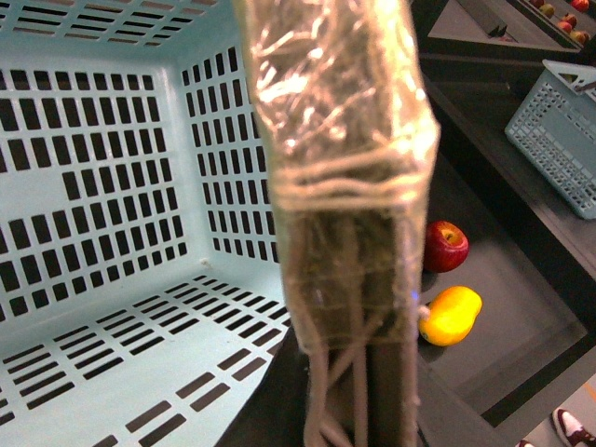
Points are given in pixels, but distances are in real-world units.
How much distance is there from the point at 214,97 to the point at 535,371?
23.91 inches

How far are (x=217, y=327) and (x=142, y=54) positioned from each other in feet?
0.728

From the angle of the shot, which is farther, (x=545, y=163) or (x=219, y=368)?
(x=545, y=163)

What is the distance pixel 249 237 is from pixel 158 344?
111 mm

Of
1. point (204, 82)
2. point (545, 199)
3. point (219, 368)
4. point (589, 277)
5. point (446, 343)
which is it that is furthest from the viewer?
point (545, 199)

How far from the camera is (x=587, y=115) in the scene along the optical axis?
2.667 ft

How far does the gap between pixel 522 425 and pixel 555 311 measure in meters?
0.308

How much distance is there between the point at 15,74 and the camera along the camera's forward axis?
0.819ft

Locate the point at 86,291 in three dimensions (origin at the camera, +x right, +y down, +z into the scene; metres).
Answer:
(-0.172, 0.051, 0.301)

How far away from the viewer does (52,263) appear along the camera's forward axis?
28.2cm

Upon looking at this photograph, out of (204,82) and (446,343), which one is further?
(446,343)

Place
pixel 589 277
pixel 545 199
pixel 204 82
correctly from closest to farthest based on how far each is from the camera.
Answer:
pixel 204 82 → pixel 589 277 → pixel 545 199

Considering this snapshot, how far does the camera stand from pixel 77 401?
0.738 feet

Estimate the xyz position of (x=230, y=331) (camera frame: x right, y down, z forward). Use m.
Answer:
(-0.049, 0.076, 0.273)

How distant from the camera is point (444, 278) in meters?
0.619

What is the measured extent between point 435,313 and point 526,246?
344mm

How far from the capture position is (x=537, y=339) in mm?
615

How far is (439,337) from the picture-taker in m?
0.507

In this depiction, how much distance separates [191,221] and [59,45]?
167 millimetres

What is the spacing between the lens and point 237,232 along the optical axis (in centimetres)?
33.4

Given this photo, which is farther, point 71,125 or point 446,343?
point 446,343

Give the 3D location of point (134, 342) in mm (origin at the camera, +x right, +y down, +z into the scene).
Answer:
(-119, 83, 269)

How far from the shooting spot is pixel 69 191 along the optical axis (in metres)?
0.282
